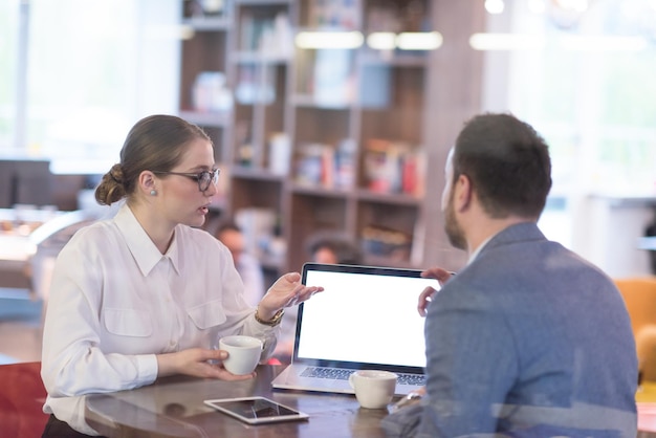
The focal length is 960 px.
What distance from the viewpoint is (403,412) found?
1.52 meters

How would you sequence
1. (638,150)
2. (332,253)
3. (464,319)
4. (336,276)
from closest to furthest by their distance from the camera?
(464,319)
(336,276)
(332,253)
(638,150)

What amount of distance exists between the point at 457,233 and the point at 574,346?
0.80 feet

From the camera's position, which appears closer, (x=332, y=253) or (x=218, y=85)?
(x=332, y=253)

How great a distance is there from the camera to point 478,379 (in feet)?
4.30

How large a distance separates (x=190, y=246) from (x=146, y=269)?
14 centimetres

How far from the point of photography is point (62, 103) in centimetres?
346

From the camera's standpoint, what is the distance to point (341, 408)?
1683 millimetres

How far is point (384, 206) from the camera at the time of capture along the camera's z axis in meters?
5.14

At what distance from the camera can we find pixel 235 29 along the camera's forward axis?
574 centimetres

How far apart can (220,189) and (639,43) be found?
2538 mm

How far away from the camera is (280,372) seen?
6.20 ft

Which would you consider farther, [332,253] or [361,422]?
[332,253]

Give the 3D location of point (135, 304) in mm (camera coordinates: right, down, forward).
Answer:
(-381, 169, 1907)

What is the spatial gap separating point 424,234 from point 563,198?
85 cm

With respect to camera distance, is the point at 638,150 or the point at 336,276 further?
the point at 638,150

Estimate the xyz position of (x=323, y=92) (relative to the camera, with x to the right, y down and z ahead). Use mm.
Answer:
(-26, -693, 5281)

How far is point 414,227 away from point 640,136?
4.31 ft

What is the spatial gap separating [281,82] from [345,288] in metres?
3.94

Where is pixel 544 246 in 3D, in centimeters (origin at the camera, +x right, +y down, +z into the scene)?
(32, 4, 143)

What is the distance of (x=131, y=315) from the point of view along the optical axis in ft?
6.21

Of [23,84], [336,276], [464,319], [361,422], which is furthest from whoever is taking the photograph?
[23,84]

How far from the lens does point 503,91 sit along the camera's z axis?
14.8 ft
